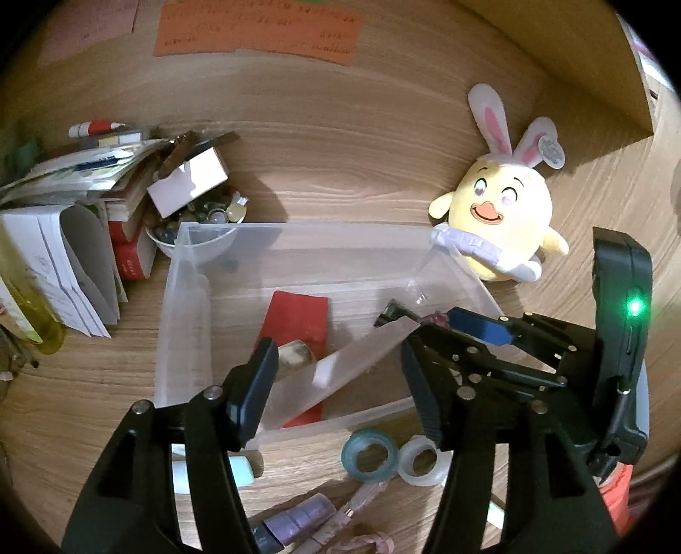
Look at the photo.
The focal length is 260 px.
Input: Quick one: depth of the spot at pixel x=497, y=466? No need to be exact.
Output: 0.16 meters or so.
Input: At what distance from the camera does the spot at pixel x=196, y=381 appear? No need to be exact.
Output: Estimated at 0.15 meters.
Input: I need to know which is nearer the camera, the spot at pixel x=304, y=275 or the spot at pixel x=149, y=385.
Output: The spot at pixel x=149, y=385 is closest.
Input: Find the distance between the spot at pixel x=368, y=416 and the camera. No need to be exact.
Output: About 0.12 meters.
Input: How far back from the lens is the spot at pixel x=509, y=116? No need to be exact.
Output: Close to 0.29 meters.
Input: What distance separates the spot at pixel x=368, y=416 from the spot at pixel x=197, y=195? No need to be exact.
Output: About 0.22 meters apart.
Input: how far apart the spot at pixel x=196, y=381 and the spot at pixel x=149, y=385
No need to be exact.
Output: They're about 0.06 meters apart.
